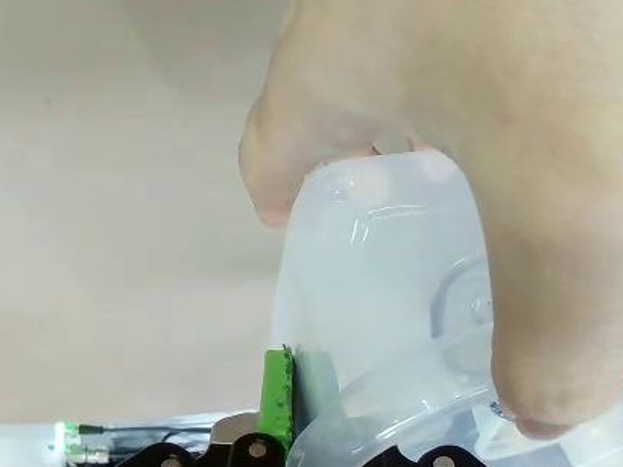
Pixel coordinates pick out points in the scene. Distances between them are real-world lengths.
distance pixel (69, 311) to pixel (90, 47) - 21 centimeters
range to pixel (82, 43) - 26 centimeters
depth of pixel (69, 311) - 38 centimeters
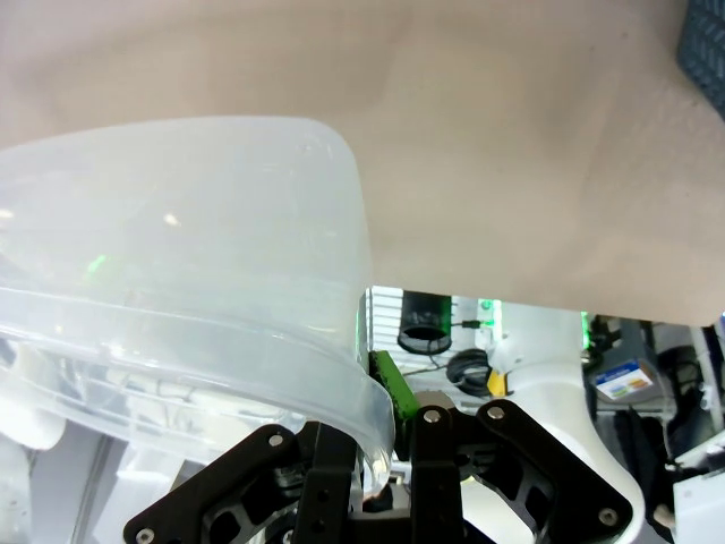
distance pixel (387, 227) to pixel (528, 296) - 17 centimeters
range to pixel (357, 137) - 29 centimeters
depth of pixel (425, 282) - 41 centimeters
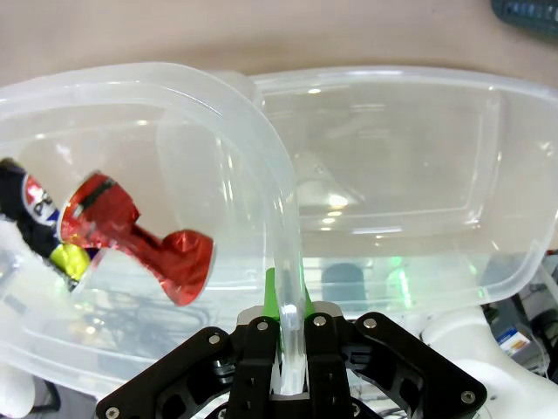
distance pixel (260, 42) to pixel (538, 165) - 33 centimeters
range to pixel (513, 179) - 29 centimeters
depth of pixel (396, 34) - 23 centimeters
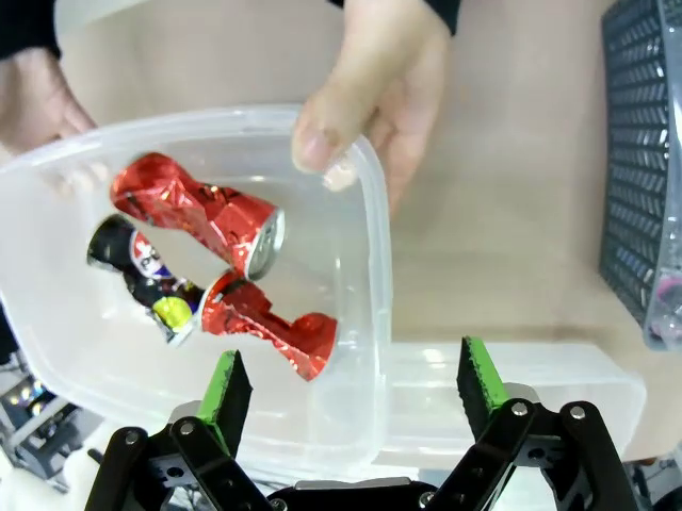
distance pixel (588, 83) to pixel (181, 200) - 36 centimeters
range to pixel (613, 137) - 29 centimeters
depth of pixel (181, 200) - 22 centimeters
